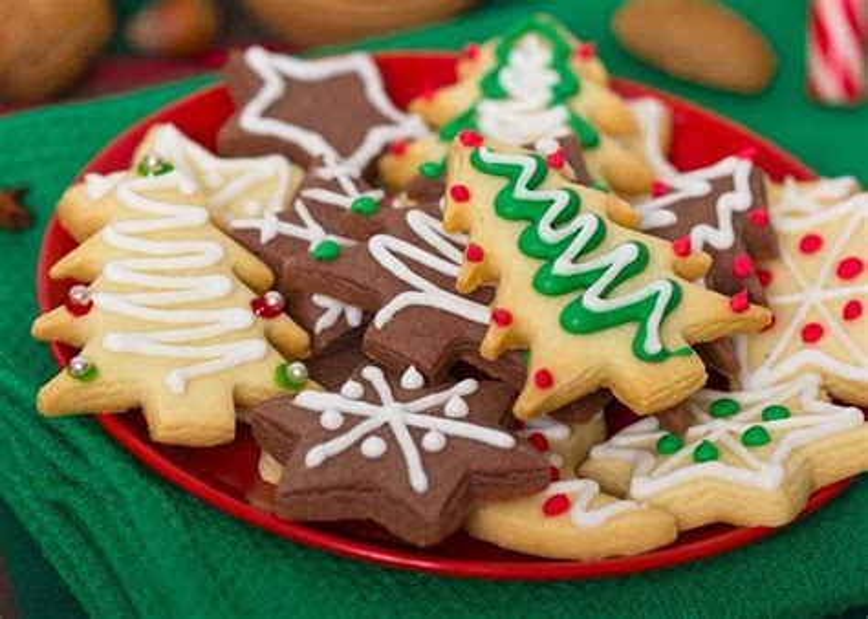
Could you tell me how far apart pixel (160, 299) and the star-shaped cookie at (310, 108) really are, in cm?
Estimated: 11.5 centimeters.
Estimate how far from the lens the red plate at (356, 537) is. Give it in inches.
19.3 inches or so.
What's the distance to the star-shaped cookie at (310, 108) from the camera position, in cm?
I'd estimate 61.1 centimeters.
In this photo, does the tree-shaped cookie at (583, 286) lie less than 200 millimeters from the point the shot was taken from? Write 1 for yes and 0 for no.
0
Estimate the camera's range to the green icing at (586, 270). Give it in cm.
The green icing at (586, 270) sits about 51.0 centimeters away.
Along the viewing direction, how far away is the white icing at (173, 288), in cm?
Approximately 52.2 centimeters.
